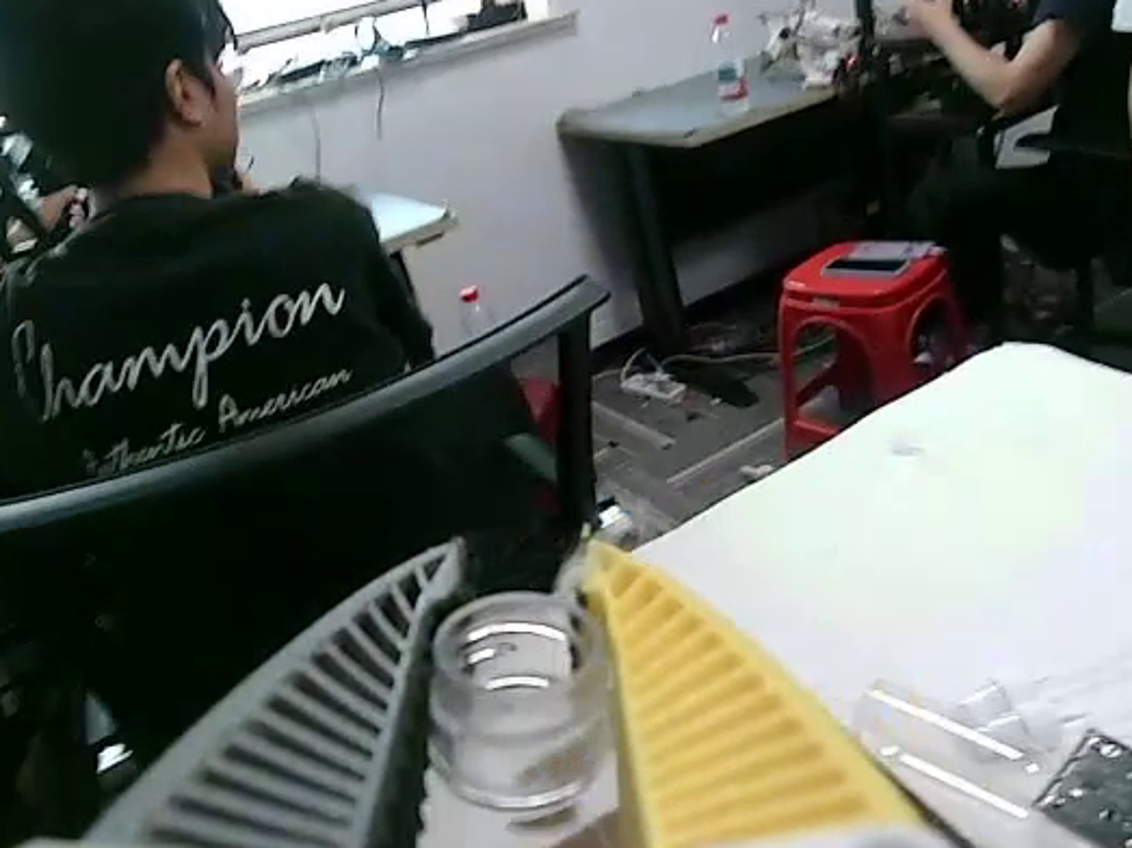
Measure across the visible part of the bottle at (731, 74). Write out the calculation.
Actual size ~ 21.7 cm
Endpoints: (726, 13), (735, 112)
Size in the image = sqrt((735 - 726)**2 + (112 - 13)**2) = 99 px
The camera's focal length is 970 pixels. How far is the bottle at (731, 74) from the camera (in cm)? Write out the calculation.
Distance from the camera = focal length * actual size / size in the image = 970 * 21.7 / 99 = 212.6 cm
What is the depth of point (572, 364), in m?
0.79
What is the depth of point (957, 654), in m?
0.56
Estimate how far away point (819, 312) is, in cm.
184.7
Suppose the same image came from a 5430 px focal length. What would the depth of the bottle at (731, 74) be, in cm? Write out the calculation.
Distance from the camera = focal length * actual size / size in the image = 5430 * 21.7 / 99 = 1190.2 cm
